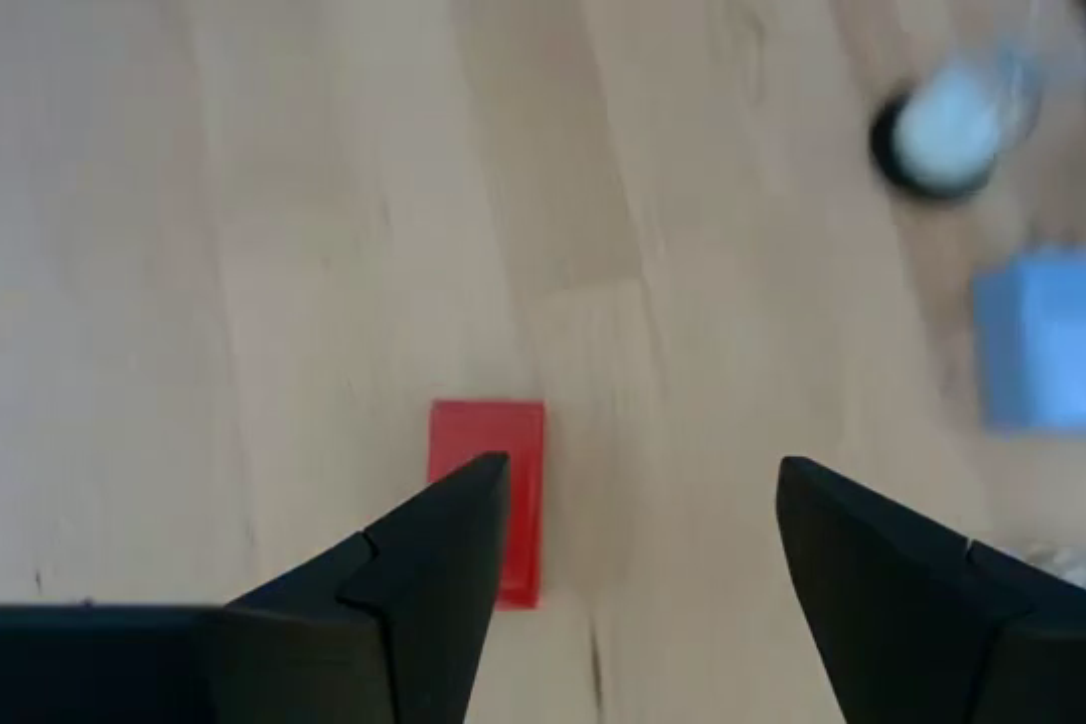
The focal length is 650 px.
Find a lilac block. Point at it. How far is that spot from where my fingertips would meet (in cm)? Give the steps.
Where the fingertips would meet: at (641, 482), depth ≈ 11.0 cm
Lilac block: at (1084, 336), depth ≈ 20.3 cm
Forward = object depth − fingertip depth = 20.3 − 11.0 = 9.3 cm
Right of the fingertips ≈ 14.9 cm
Down from the fingertips ≈ -2.9 cm
Distance = √(forward² + right² + down²) = √(9.3² + 14.9² + (-2.9)²) = 17.8 cm
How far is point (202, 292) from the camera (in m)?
0.219
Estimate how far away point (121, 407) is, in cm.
21.1
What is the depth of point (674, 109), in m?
0.238
